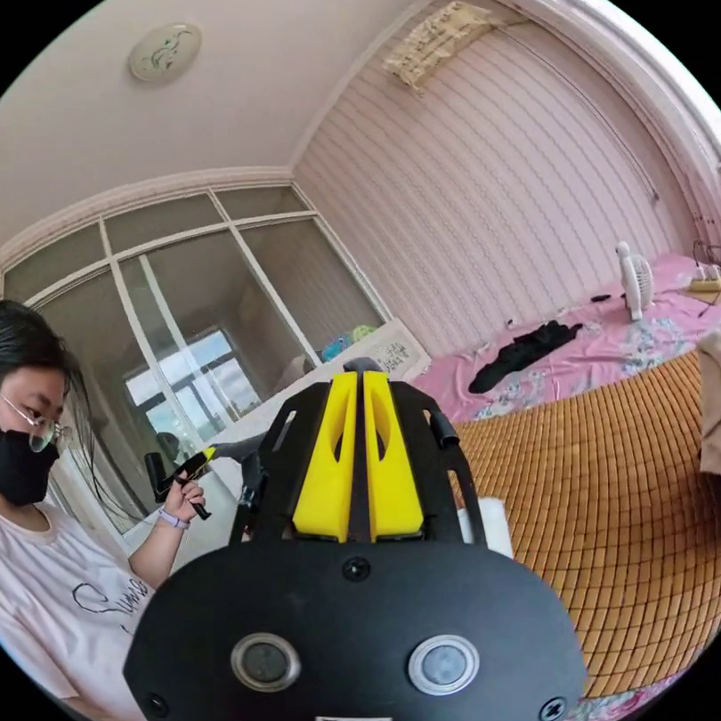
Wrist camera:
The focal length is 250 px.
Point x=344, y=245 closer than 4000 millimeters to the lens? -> Yes.
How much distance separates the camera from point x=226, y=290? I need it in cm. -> Roughly 173.9 centimeters from the viewpoint.
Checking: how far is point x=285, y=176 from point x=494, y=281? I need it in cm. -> Somewhere around 249.5 centimeters.
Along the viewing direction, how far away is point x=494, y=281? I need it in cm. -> Close to 182.3 centimeters.
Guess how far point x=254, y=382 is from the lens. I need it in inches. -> Close to 65.7 inches.
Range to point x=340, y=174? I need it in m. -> About 2.124 meters from the camera.
